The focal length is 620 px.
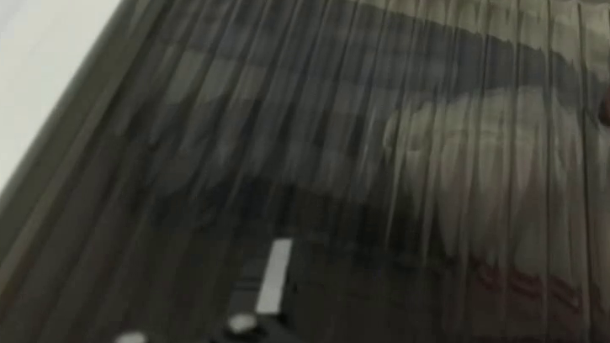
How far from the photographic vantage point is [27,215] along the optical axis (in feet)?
0.645

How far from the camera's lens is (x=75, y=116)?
0.221 m

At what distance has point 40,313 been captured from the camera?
0.180m

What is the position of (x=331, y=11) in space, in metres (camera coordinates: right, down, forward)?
(0.011, -0.067, 0.262)

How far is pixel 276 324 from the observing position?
0.386 ft

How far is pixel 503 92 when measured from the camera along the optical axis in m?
0.245

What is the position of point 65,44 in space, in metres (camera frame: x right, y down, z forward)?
(-0.088, -0.047, 0.238)

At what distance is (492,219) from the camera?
21.0 cm

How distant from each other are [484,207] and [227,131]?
95mm

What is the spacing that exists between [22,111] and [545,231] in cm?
18.4

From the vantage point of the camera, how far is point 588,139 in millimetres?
233

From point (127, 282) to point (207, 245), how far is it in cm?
2.6

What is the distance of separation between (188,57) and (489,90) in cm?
11.9

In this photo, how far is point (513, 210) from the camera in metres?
0.213

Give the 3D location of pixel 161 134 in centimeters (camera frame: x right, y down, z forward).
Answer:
(-5.0, -1.3, 22.1)

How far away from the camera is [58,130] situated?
21.6 cm

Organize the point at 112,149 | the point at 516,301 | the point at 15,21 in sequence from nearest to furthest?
the point at 516,301
the point at 112,149
the point at 15,21

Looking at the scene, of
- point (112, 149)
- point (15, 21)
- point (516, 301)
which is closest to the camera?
point (516, 301)

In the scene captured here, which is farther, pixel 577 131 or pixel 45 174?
pixel 577 131

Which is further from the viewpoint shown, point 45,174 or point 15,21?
point 15,21

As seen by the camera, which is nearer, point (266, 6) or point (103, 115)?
point (103, 115)

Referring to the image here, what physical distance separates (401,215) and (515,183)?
0.149 ft
